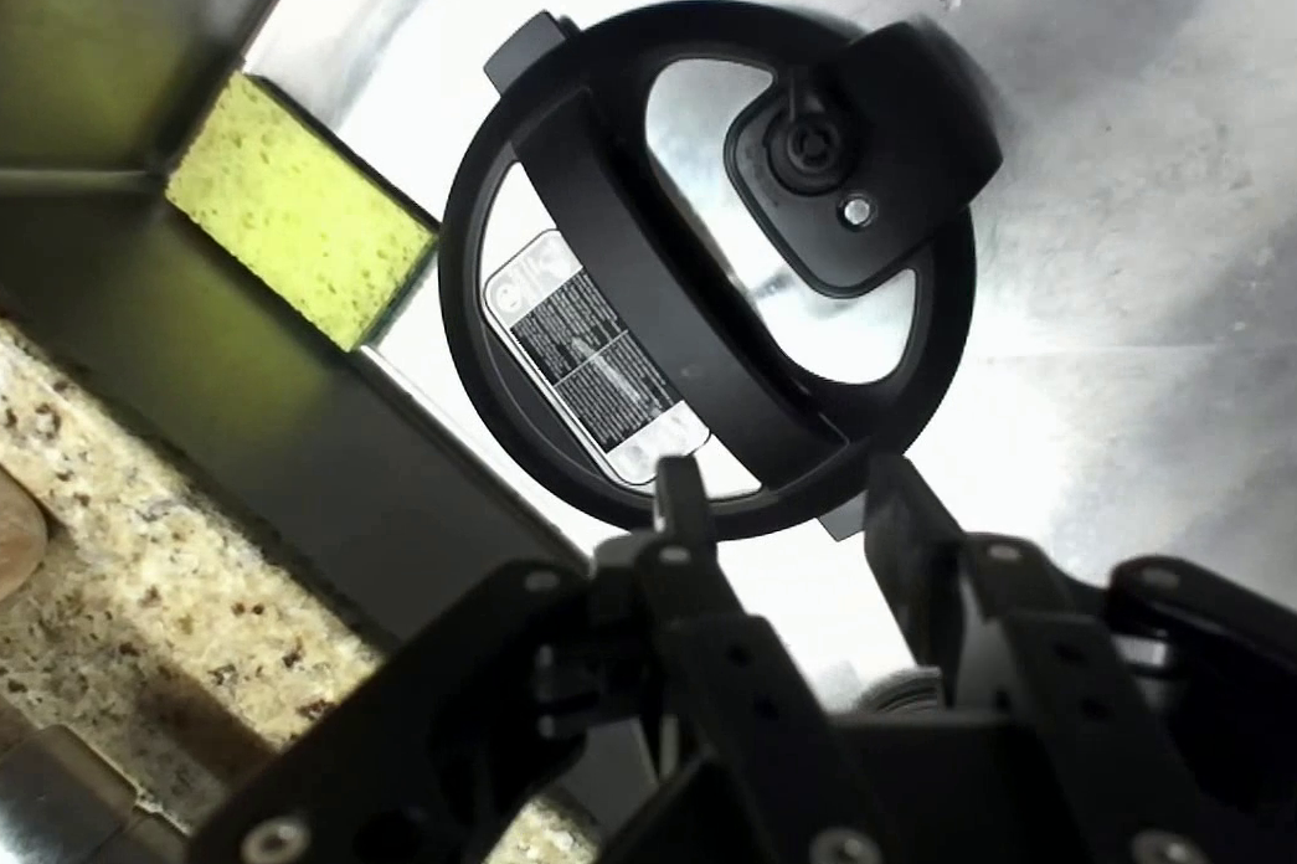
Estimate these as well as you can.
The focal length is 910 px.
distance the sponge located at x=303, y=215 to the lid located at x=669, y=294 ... 0.203 metres
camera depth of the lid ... 0.309 metres
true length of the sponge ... 0.118 metres
